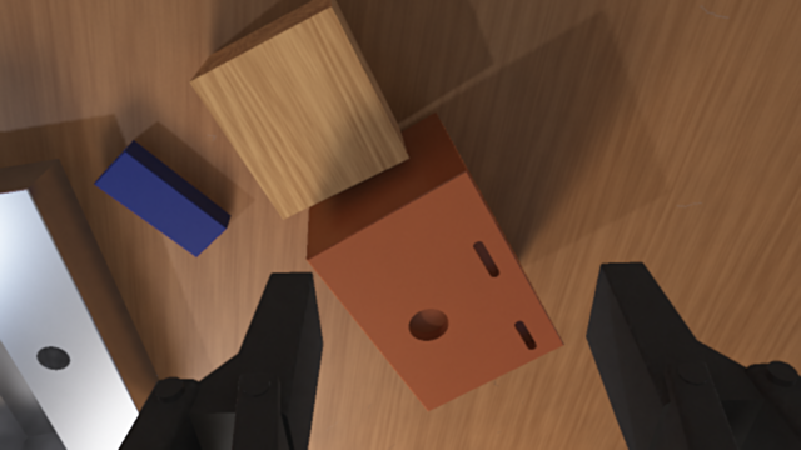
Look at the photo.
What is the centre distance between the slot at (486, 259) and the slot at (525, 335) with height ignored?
1.8 inches
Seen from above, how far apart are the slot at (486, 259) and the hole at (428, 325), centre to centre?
1.5 inches
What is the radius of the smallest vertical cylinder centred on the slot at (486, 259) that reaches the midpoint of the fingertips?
2.2 inches
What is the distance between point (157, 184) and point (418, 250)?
4.9 inches
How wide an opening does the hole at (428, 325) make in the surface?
0.7 inches
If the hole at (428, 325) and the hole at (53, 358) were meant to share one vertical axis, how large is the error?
7.1 inches
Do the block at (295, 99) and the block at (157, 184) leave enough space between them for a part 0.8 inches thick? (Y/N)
Y
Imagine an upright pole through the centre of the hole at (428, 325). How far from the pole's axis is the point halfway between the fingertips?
3.0 inches
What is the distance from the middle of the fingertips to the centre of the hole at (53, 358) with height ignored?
7.9 inches
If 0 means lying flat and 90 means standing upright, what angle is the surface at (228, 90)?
0°
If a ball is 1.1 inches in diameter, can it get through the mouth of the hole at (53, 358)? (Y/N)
N
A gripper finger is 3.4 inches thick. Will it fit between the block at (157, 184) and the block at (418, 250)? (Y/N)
N
